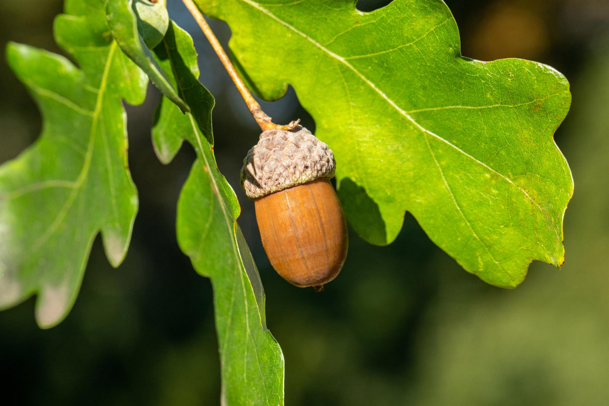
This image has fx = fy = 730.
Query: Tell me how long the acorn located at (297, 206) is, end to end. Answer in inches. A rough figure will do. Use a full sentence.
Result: Judging from the image, the acorn located at (297, 206) is about 1 inch long.
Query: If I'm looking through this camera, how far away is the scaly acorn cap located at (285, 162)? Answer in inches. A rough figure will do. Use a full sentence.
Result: The range from the camera to the scaly acorn cap located at (285, 162) is 5 inches.
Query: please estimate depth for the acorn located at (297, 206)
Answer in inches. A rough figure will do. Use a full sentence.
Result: The photo places the acorn located at (297, 206) at a depth of 5 inches.
